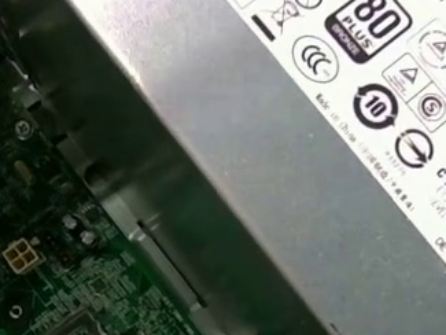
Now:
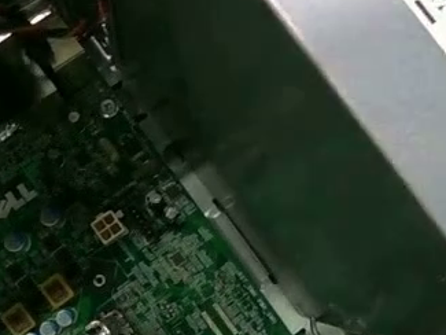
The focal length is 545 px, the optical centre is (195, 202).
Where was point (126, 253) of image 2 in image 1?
[44, 281]
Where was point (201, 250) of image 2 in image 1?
[123, 275]
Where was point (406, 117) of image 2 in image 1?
[242, 146]
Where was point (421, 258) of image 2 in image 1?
[281, 299]
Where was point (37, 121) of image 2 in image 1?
out of view
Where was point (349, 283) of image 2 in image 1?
[248, 314]
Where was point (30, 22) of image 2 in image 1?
out of view
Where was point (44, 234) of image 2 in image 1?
out of view
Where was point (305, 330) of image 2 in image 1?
out of view
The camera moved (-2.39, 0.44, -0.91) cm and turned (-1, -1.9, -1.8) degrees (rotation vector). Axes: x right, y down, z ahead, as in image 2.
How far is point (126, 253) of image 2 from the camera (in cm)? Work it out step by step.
Match in image 1: (44, 281)
Lens distortion: small
Without the rotation = (44, 281) rotated by (1, 1.9, 1.8) degrees = (61, 266)
Disparity in x = 61 − 126 = -65 px
Pixels from centre = 61 − 195 = -134 px
Depth = (focal length × move right − pixels from centre × move ahead) ÷ disparity = (545 × (-2.39) − (-134) × (-0.91)) ÷ (-65) = (-1302.55 − 121.94) ÷ (-65) = -1424.49 ÷ (-65) = 21.9 cm
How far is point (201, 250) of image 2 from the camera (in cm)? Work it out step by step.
Match in image 1: (123, 275)
Lens distortion: small
Without the rotation = (123, 275) rotated by (1, 1.9, 1.8) degrees = (139, 263)
Disparity in x = 139 − 201 = -62 px
Pixels from centre = 139 − 195 = -56 px
Depth = (focal length × move right − pixels from centre × move ahead) ÷ disparity = (545 × (-2.39) − (-56) × (-0.91)) ÷ (-62) = (-1302.55 − 50.96) ÷ (-62) = -1353.51 ÷ (-62) = 21.8 cm
